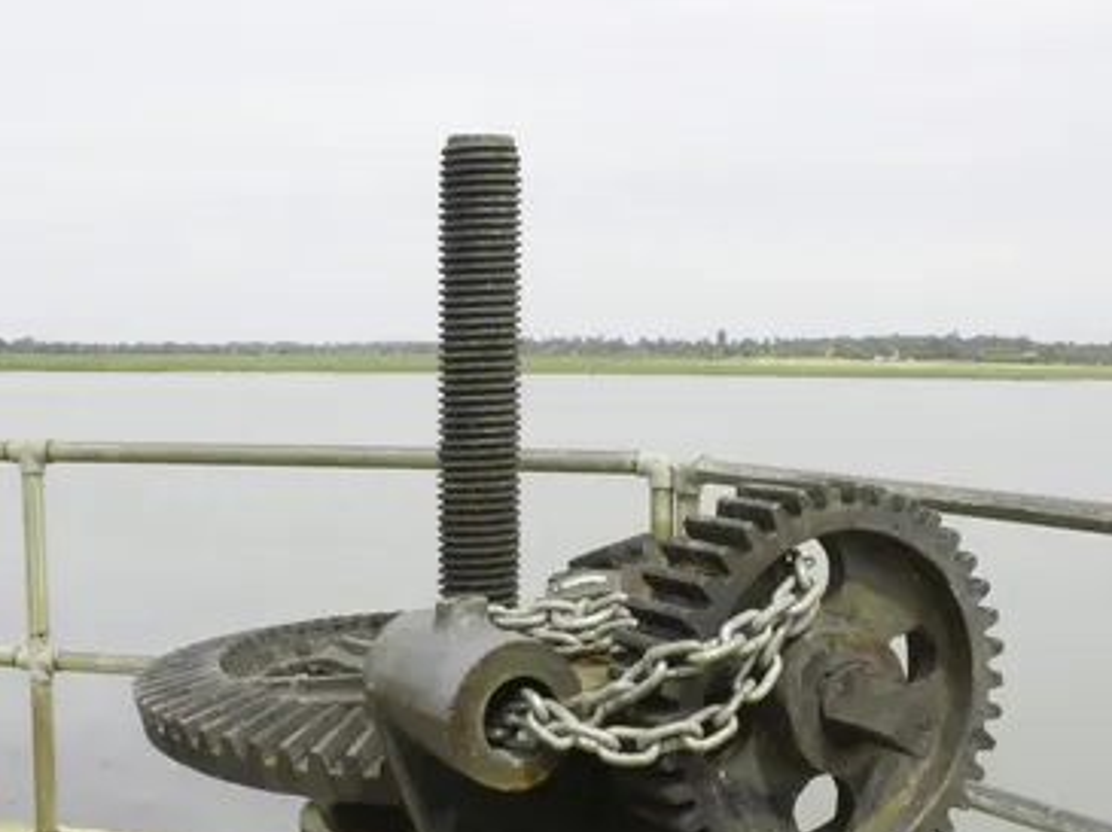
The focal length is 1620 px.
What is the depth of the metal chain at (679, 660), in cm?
133.1
